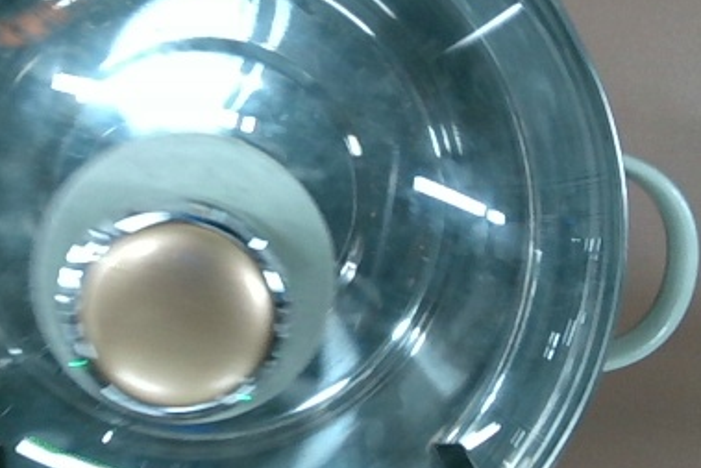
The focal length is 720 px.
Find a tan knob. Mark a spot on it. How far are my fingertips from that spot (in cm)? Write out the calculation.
Where the fingertips would meet: pixel (219, 460), depth ≈ 16.4 cm
Tan knob: pixel (180, 315), depth ≈ 14.2 cm
Forward = object depth - fingertip depth = 14.2 - 16.4 = -2.2 cm
Right of the fingertips ≈ -0.6 cm
Down from the fingertips ≈ -3.7 cm
Straight-line distance = sqrt(forward^2 + right^2 + down^2) = sqrt((-2.2)^2 + (-0.6)^2 + (-3.7)^2) = 4.3 cm
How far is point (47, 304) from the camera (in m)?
0.150
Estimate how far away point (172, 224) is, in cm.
14.2
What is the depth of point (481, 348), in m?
0.224
